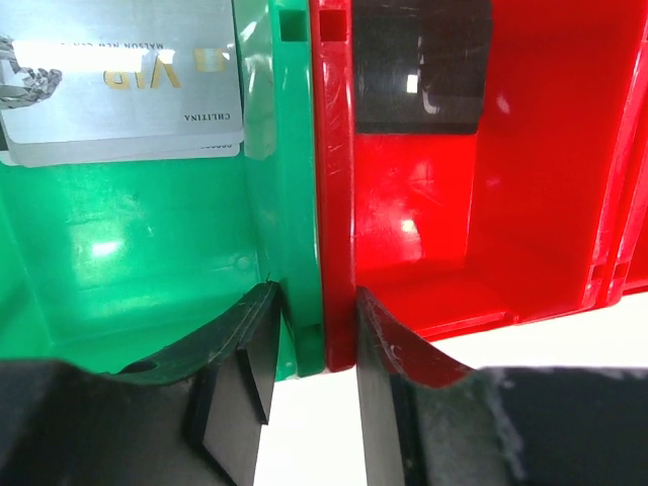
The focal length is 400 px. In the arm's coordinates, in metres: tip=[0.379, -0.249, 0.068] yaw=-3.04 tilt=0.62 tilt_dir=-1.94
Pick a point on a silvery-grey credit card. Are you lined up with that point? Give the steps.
Silvery-grey credit card: at (95, 70)
Where the gripper would land if it went straight down: (313, 290)
Gap right in the image ≈ -0.069 m
Gap up in the image ≈ 0.078 m
Image right, in the arm's axes = (cos(yaw), sin(yaw)) = (cos(-3.04), sin(-3.04)) = (-0.995, -0.101)
Image up, in the arm's axes = (-sin(yaw), cos(yaw)) = (0.101, -0.995)
Move = gap right × image right + gap up × image up = -0.069 × (-0.995, -0.101) + 0.078 × (0.101, -0.995) = (0.077, -0.071) m
Target = tip + move = (0.379, -0.249) + (0.077, -0.071) = (0.456, -0.320) m
Distance to move = √(0.077² + (-0.071)²) = 0.105 m
Lined up (within 0.02 m)? 0.105 ≥ 0.02, so no
